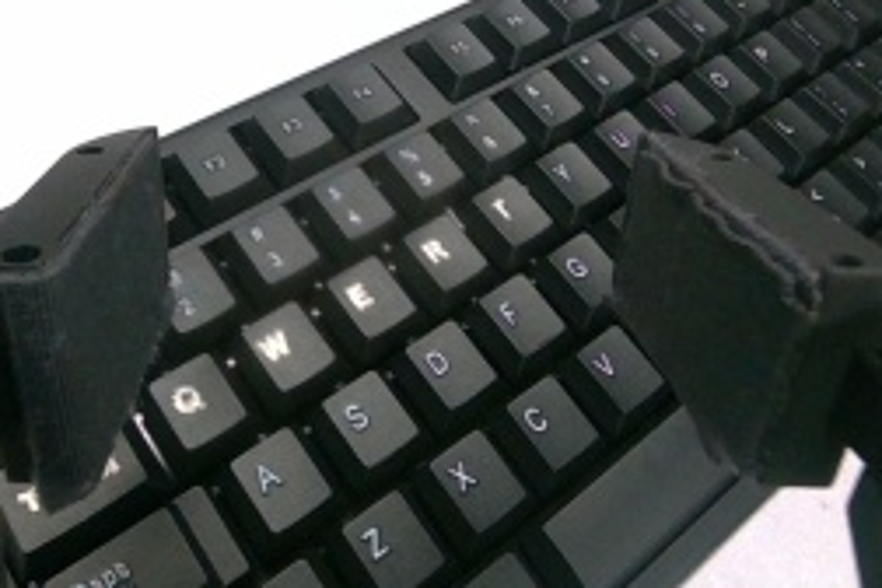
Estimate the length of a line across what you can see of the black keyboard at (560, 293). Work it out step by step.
True size ≈ 13.0 cm
Endpoints: (440, 19), (684, 576)
Size in the image = √((684 - 440)² + (576 - 19)²) = 608 px
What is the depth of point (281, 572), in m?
0.121
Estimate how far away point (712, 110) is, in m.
0.187
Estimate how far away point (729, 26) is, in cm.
19.9
